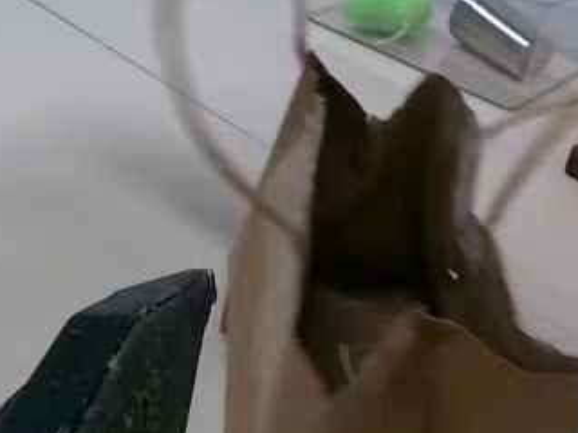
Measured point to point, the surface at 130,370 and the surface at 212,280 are 0.032 m apart.
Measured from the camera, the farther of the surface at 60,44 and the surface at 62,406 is the surface at 60,44.
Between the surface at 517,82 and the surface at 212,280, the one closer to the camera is the surface at 212,280.
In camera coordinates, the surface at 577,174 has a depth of 0.501 m.
